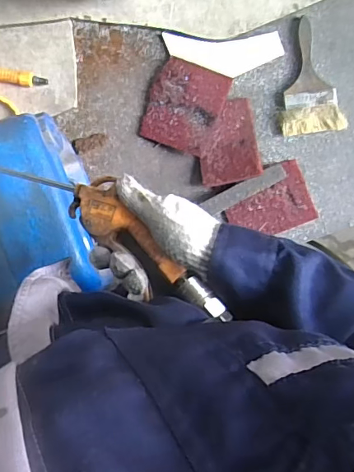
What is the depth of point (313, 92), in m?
0.83
